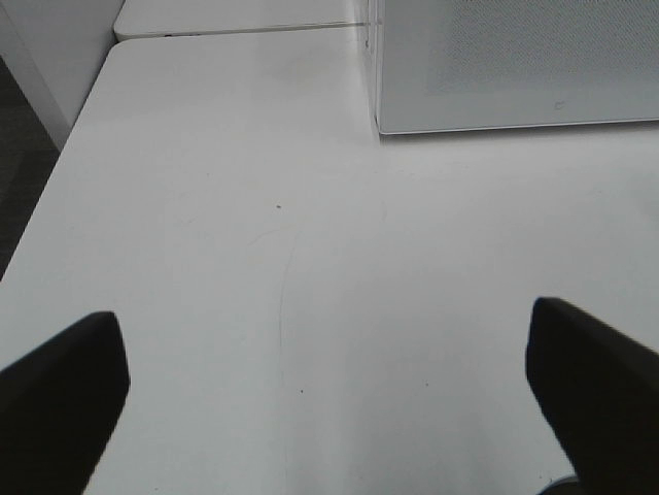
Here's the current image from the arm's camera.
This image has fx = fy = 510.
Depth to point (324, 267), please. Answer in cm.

About 44.5 centimetres

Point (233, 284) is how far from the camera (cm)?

About 43.9 centimetres

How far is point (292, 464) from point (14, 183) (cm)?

About 166.4 centimetres

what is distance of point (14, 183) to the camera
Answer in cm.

About 165.1 centimetres

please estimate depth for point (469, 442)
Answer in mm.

About 344 millimetres

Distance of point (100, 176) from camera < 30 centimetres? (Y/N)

N

